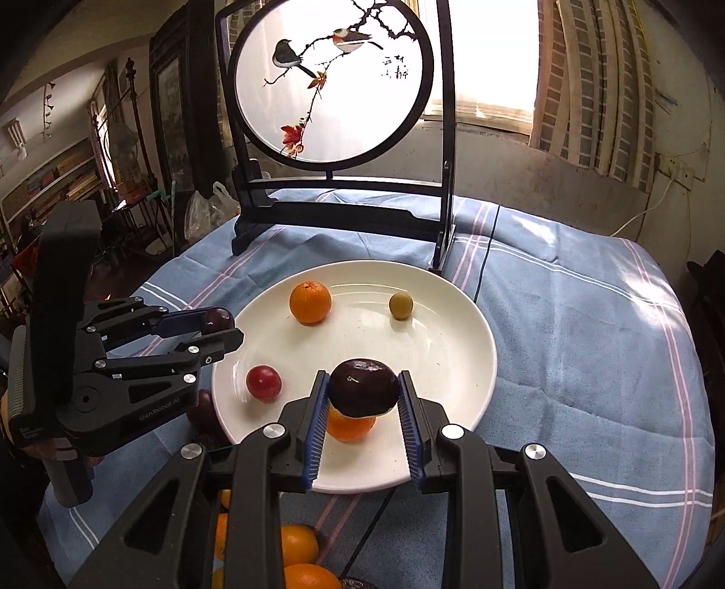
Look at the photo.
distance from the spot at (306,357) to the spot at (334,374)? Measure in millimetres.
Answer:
158 millimetres
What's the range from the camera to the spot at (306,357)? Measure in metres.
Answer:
0.27 metres
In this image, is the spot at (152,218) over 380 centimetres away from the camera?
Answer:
No
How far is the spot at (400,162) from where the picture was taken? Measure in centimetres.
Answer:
98 centimetres
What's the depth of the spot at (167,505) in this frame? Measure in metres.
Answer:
0.04 metres
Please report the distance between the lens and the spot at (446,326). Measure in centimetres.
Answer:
27 centimetres
